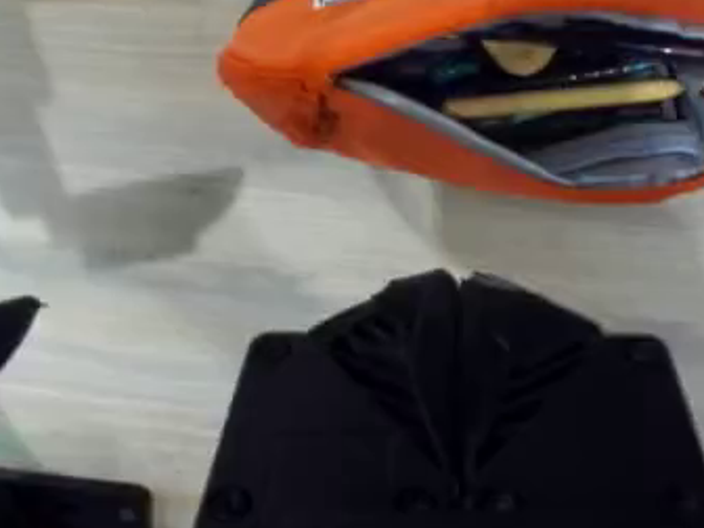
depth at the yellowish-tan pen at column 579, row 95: 13.4in
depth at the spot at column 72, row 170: 17.0in
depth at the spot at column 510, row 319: 6.9in
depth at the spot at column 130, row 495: 19.1in
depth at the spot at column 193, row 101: 16.1in
